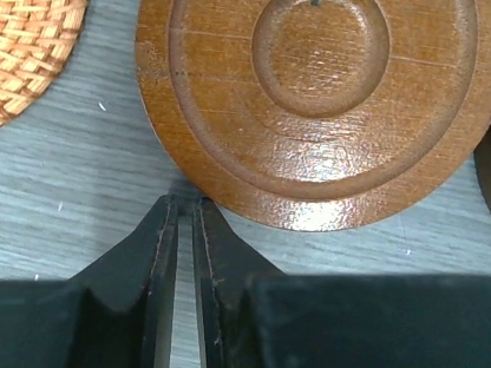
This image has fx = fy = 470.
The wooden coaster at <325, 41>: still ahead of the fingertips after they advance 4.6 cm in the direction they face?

No

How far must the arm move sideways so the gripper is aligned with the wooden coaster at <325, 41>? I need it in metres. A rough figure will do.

0.04 to the right

